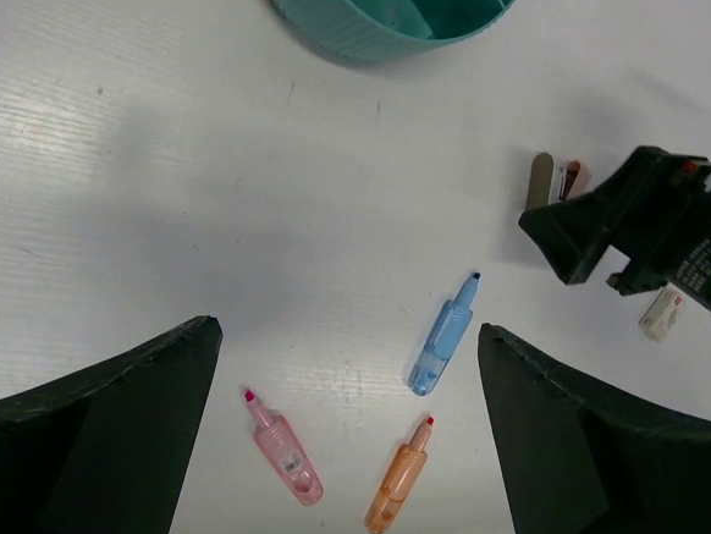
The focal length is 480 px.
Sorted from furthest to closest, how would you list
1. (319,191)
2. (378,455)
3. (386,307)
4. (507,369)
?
(378,455) > (386,307) > (319,191) > (507,369)

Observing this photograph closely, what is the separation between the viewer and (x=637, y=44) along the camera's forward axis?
0.435 metres

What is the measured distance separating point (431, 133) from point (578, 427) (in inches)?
12.37

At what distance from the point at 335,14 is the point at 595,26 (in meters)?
0.285

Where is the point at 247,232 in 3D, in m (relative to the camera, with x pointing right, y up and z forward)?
(-0.072, 0.023, 0.322)

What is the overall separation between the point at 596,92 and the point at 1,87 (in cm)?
44.1

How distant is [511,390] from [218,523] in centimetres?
32.5

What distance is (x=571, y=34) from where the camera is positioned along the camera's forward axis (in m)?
0.401

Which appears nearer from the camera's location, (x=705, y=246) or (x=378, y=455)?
(x=705, y=246)

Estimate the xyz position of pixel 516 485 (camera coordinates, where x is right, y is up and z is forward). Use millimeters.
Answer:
(38, -52, 110)

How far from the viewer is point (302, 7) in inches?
10.26

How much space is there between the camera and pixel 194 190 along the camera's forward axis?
0.302 meters

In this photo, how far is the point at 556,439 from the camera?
8.8 centimetres

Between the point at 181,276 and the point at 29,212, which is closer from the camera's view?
the point at 29,212

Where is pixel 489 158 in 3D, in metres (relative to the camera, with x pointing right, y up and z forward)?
(0.110, 0.089, 0.392)

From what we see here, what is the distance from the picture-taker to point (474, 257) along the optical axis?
40.7 cm

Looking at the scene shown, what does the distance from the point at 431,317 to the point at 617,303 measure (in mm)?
238

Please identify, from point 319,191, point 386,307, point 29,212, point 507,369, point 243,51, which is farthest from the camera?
point 386,307

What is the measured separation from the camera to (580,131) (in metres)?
0.428

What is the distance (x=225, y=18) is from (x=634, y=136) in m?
0.388

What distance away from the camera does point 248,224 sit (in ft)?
1.053

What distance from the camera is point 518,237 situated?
42.3cm

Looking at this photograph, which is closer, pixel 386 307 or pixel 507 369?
pixel 507 369
